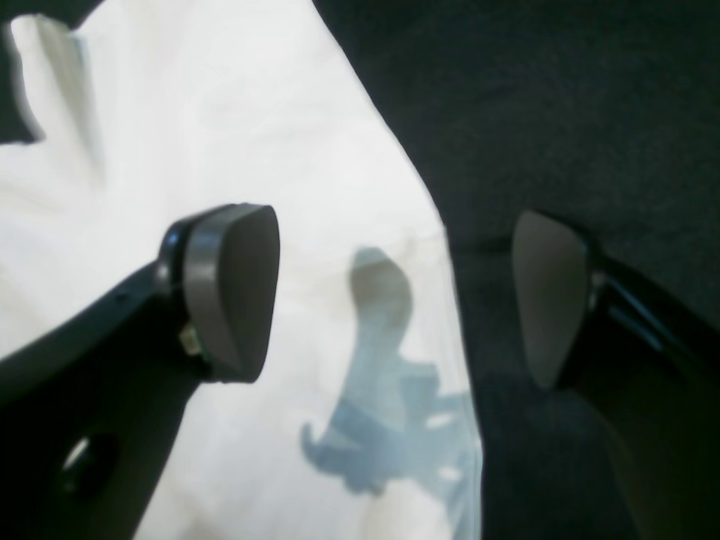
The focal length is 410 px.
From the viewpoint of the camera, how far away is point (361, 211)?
0.188 meters

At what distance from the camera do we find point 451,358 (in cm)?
17.5

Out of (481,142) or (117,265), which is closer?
(481,142)

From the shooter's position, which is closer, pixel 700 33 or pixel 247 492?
pixel 700 33

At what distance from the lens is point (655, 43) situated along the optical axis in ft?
0.471

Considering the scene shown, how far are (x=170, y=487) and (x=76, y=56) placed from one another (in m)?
0.252

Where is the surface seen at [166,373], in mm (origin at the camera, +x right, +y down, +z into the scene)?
(-34, 18, 74)

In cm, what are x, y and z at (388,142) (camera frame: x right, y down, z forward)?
(1.3, -5.6, 18.2)

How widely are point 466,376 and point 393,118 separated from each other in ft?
0.385

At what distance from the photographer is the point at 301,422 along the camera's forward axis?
20.3 centimetres

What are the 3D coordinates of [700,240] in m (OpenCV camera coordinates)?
(0.124, -0.011, 0.140)

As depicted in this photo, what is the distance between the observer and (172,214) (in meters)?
0.227

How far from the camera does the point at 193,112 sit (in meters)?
0.221

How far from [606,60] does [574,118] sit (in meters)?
0.024

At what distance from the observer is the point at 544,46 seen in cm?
15.8

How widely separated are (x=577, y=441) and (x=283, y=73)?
0.209m

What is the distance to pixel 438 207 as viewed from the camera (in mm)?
175

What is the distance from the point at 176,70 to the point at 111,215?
0.290 feet

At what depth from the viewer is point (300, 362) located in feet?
0.662

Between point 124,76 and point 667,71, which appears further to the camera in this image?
point 124,76

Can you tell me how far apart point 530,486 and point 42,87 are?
1.113 ft
